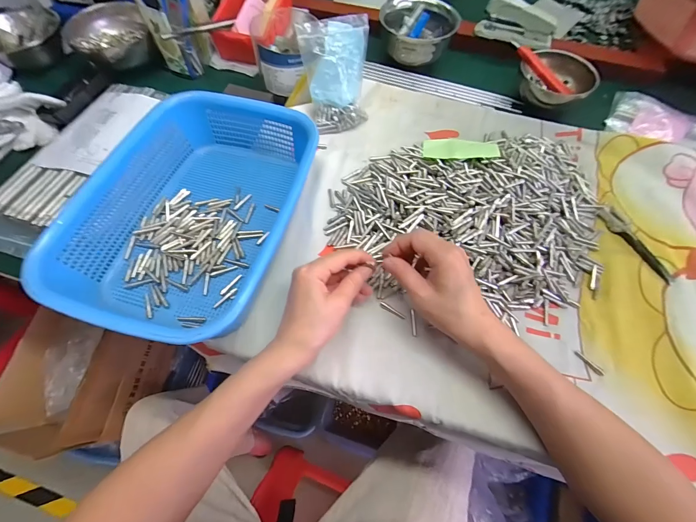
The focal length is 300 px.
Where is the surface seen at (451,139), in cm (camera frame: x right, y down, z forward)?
(14.7, -17.2, 43.0)

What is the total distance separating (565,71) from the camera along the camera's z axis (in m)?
0.452

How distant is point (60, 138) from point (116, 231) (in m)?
0.202

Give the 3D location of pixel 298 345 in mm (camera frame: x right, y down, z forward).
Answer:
(-42, 72, 257)

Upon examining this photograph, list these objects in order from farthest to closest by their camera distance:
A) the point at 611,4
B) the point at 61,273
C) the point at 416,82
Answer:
the point at 611,4, the point at 416,82, the point at 61,273

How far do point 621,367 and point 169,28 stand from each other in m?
0.697

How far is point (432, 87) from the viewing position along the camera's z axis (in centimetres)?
49.9

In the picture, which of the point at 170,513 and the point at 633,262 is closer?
the point at 170,513

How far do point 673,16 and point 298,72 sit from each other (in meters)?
0.589

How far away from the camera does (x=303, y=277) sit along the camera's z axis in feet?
0.873

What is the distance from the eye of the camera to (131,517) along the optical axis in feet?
0.711

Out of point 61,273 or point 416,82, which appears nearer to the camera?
point 61,273

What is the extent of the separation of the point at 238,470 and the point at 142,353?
44.1 cm

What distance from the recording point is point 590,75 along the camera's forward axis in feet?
1.439

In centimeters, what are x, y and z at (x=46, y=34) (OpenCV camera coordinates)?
(-48.7, -36.7, 49.1)

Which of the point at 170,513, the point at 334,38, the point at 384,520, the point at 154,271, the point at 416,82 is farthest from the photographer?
the point at 416,82

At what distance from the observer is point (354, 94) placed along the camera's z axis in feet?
1.373

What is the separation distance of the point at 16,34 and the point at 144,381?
27.13 inches

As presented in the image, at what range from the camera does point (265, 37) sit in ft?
1.526

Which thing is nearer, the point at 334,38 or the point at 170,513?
the point at 170,513

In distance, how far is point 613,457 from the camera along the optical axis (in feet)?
0.712

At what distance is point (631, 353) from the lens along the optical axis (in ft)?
1.015

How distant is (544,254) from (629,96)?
0.346 m
